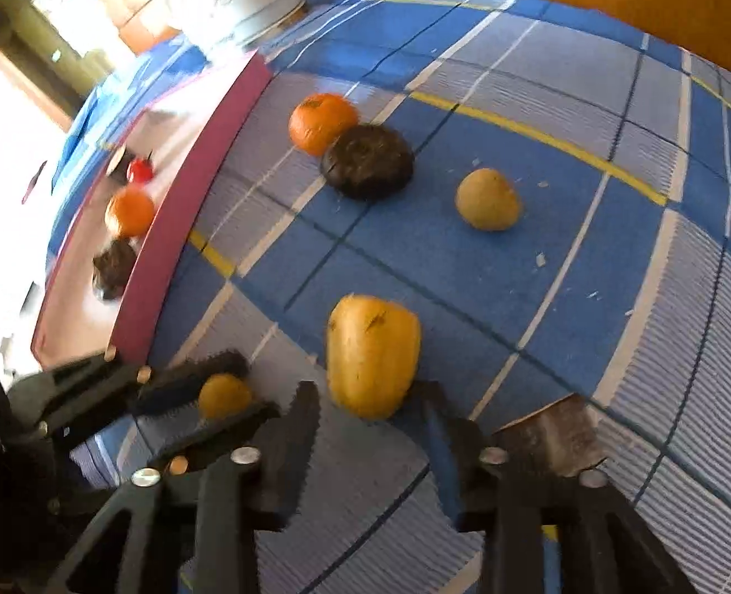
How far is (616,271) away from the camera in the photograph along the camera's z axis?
0.386ft

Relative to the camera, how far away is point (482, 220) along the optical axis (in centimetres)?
13.5

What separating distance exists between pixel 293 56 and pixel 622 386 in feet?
1.145

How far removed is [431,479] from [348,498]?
0.034 metres

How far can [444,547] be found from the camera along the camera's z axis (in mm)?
100

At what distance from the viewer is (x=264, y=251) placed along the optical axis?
17.8cm

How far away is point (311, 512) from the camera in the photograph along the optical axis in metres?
0.120

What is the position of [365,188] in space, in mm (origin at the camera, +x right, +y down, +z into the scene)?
(0, -51, 155)

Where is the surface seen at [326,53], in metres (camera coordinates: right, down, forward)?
(-0.035, -0.215, 0.244)

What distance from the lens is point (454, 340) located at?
0.131 metres

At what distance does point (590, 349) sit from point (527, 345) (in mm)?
27

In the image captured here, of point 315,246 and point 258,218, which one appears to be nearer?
point 315,246

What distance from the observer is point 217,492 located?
0.062 m

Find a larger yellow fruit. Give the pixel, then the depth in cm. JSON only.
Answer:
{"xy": [374, 350], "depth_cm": 11.0}

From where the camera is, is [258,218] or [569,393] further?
[258,218]

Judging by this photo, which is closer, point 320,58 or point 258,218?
point 258,218

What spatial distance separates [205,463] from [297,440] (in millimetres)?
54

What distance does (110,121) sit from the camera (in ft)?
1.616
